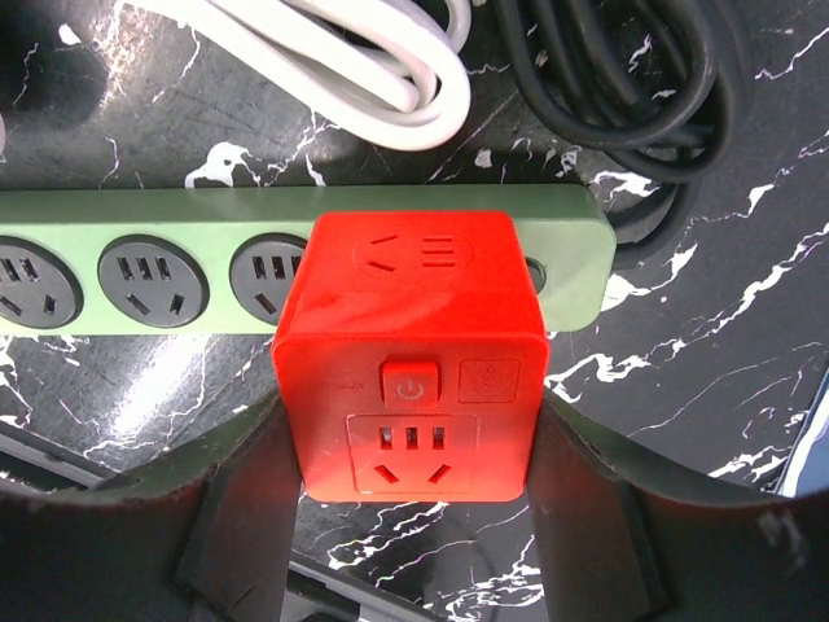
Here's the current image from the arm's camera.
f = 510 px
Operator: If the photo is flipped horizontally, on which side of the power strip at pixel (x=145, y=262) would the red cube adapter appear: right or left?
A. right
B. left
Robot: B. left
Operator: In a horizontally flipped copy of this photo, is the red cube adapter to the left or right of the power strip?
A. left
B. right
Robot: A. left
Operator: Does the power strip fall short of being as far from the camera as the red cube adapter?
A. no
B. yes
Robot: A. no
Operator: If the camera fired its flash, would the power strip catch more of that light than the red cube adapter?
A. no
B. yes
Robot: A. no
